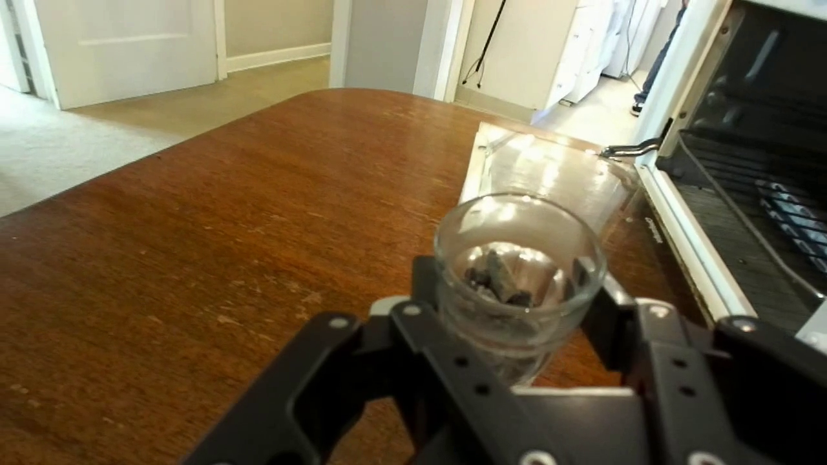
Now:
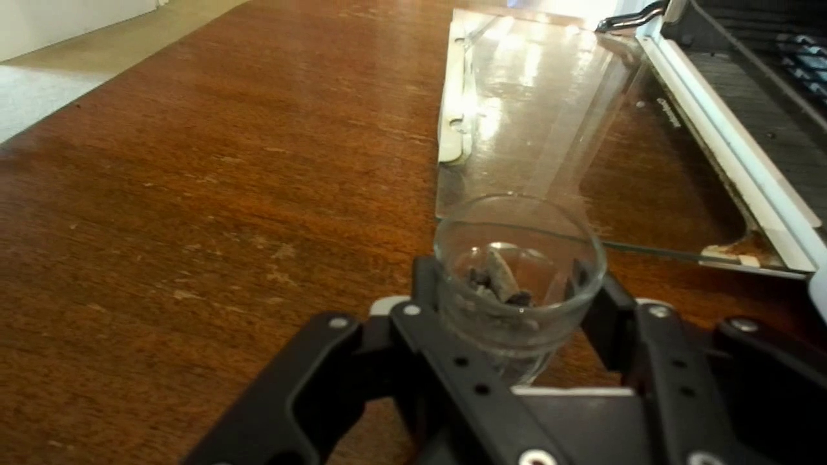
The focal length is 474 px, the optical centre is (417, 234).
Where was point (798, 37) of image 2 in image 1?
[772, 184]
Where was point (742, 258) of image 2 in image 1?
hidden
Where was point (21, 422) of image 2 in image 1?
[83, 399]
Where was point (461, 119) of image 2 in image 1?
hidden
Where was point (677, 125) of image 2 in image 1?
[659, 241]
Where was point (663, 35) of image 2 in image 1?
[657, 166]
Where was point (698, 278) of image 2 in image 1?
hidden
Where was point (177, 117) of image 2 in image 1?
[238, 178]
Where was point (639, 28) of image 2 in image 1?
[637, 157]
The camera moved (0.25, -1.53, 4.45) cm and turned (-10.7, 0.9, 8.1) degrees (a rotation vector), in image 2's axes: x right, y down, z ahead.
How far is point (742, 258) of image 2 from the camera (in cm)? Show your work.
Match in image 1: hidden, so can't triangulate
Estimated depth ~ 21.6 cm
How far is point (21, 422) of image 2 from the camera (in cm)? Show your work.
Match in image 1: (83, 399)
Lens distortion: small
With the camera's turn undone = (83, 399) rotated by (10.7, -0.9, -8.1) degrees = (110, 349)
Disparity in x = 110 - 21 = 89 px
Pixels from centre = 110 - 417 = -307 px
Depth = (focal length * move right - pixels from centre * move ahead) / disparity = (474 * 0.25 - (-307) * 4.45) / 89 = (118.5 - (-1366.15)) / 89 = 1484.65 / 89 = 16.7 cm
